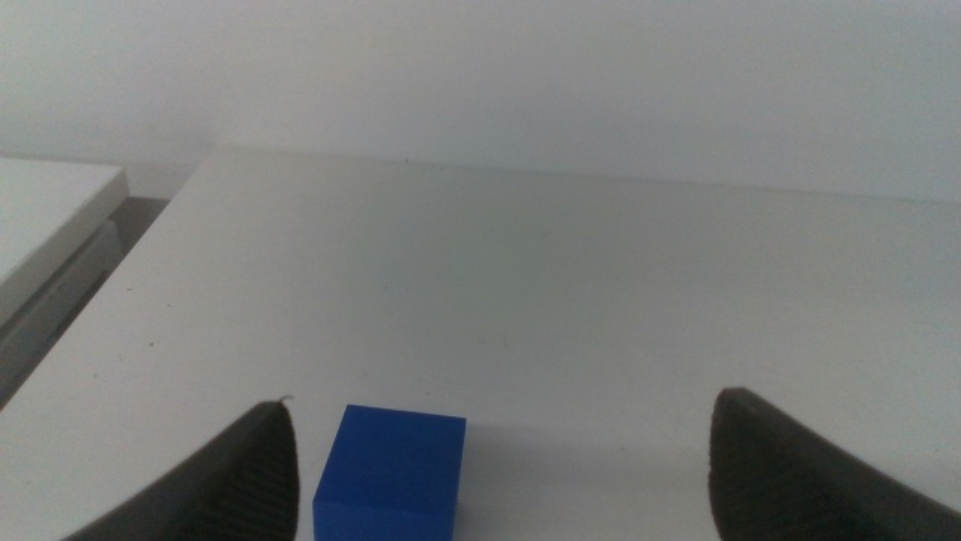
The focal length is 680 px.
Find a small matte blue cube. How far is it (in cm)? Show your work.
Location: (385, 498)
Opposite edges: (324, 471), (457, 487)
Size in the image = √((457 − 324)² + (487 − 471)²) = 134 px
Actual size ≈ 5.0 cm
Depth = focal length × actual size ÷ size in the image = 680 × 5.0 ÷ 134 = 25.4 cm
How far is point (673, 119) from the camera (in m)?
0.599
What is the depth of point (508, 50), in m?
0.569
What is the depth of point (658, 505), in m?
0.318
